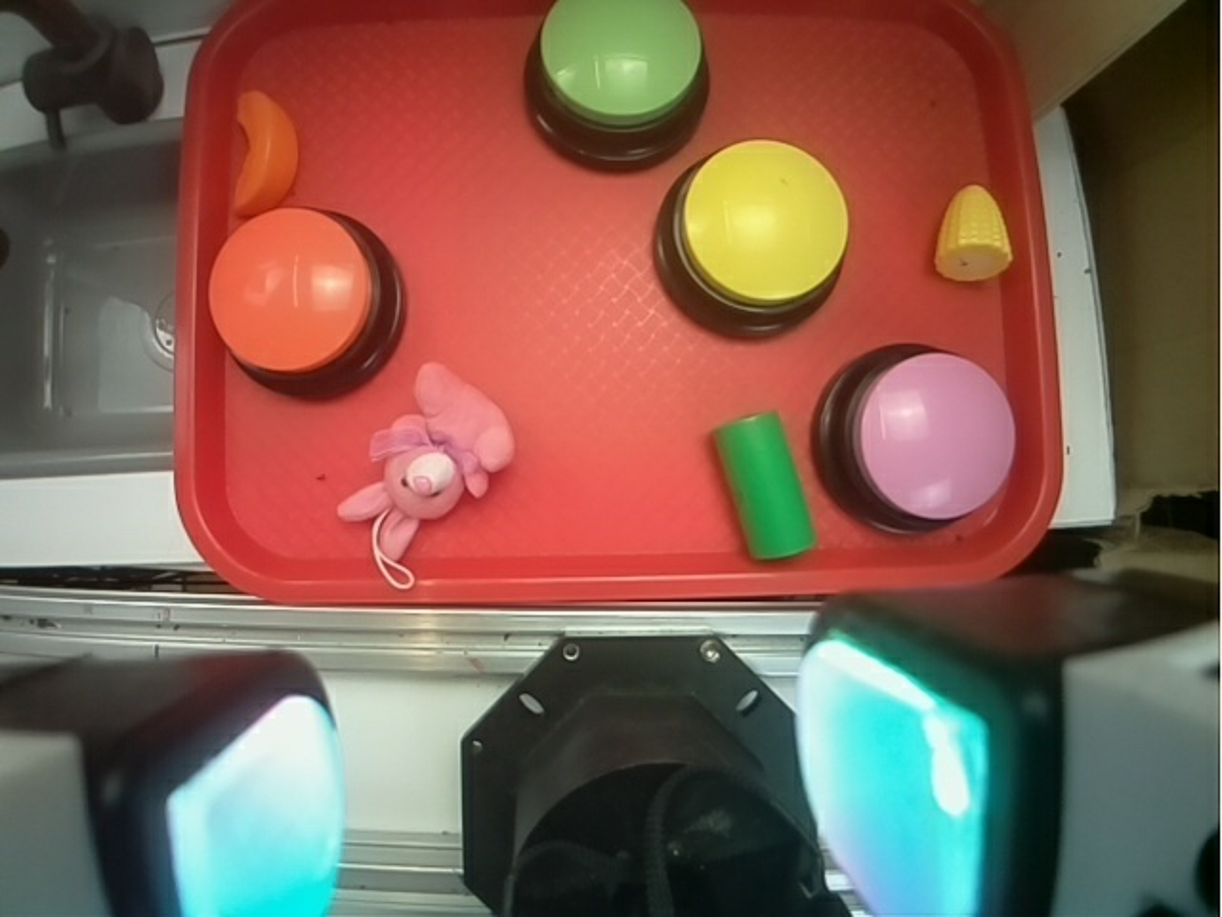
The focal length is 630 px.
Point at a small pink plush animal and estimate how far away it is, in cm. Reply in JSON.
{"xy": [428, 465], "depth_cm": 26.3}
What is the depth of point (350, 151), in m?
0.305
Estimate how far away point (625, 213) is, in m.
0.304
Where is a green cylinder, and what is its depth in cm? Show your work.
Location: (764, 488)
Edges: (743, 418), (788, 558)
Span in pixels = √((788 - 743)² + (558 - 418)²) = 147 px
Real span ≈ 6.5 cm
Depth = focal length · real span / span in pixels = 630 · 6.5 / 147 = 27.9 cm
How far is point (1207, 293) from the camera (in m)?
0.277
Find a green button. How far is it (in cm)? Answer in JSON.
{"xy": [619, 62], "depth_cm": 27.9}
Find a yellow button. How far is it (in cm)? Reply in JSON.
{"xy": [760, 226], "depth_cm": 27.0}
